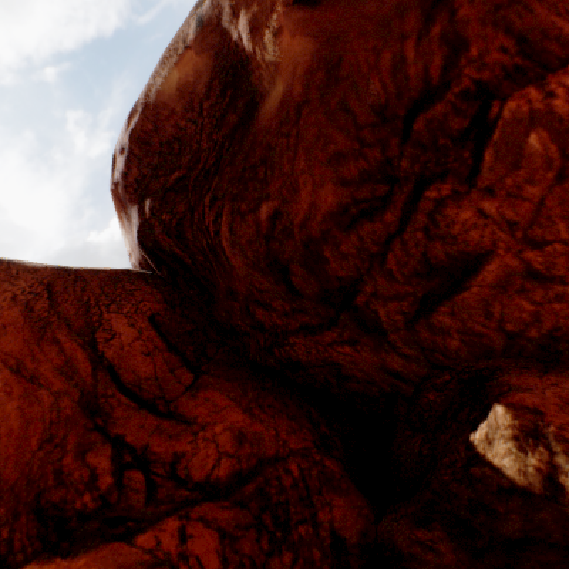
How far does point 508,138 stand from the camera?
611 centimetres

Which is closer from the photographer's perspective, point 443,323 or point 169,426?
point 443,323

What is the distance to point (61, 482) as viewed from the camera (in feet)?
23.3

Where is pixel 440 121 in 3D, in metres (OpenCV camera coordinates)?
(2.28, -2.40, 6.52)

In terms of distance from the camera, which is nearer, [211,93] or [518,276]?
[518,276]

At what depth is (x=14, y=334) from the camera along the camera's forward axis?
30.1 ft

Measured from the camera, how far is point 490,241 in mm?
6838

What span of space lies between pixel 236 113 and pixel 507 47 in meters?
5.90

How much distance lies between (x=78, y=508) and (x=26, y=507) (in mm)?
712

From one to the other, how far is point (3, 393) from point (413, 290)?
731cm

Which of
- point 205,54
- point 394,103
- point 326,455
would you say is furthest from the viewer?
point 205,54

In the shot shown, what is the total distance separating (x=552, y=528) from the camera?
530cm

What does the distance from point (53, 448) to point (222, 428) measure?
2.92 meters

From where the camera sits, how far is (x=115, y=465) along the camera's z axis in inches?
299

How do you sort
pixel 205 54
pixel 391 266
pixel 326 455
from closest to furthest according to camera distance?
pixel 391 266
pixel 326 455
pixel 205 54

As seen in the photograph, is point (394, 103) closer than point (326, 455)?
Yes

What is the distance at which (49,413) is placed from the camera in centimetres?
803

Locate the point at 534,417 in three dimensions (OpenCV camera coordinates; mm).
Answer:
(3168, 1667, 5850)

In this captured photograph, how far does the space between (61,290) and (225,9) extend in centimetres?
725

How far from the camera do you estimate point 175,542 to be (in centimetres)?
673

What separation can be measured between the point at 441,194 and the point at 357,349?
12.9 ft

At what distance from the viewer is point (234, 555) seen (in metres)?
7.16

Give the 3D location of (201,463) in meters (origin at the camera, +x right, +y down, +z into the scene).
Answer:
(-1.47, 3.14, 8.28)
